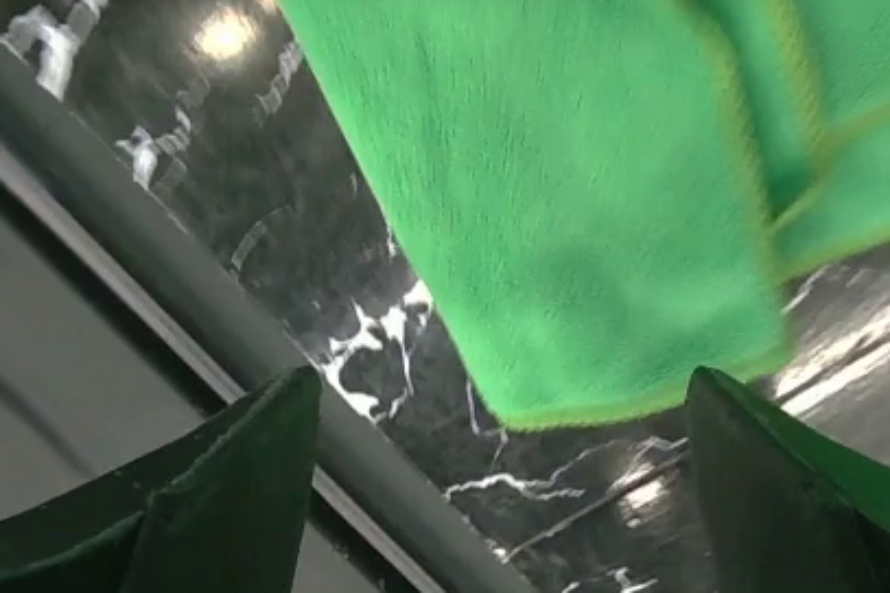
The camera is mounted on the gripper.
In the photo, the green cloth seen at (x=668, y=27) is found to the right of the gripper.
